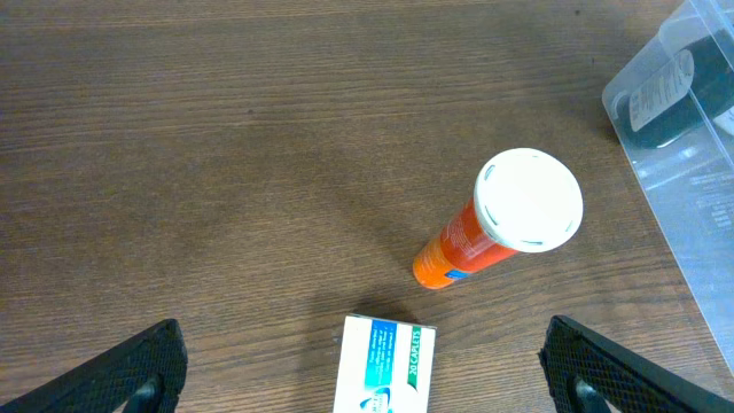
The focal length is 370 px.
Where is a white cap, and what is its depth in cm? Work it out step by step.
Position in the image: (529, 202)
Endpoints: (474, 200), (582, 200)
Size in pixels = 582 − 474 = 108 px
Physical size ≈ 3.5 cm
Depth = focal length × physical size ÷ size in pixels = 370 × 3.5 ÷ 108 = 12.0 cm
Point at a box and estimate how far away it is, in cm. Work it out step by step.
Position in the image: (385, 361)
Endpoints: (340, 363), (430, 374)
Size in pixels = √((430 − 340)² + (374 − 363)²) = 91 px
Physical size ≈ 4.9 cm
Depth = focal length × physical size ÷ size in pixels = 370 × 4.9 ÷ 91 = 19.9 cm
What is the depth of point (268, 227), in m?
0.249
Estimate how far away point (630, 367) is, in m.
0.067
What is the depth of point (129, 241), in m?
0.241
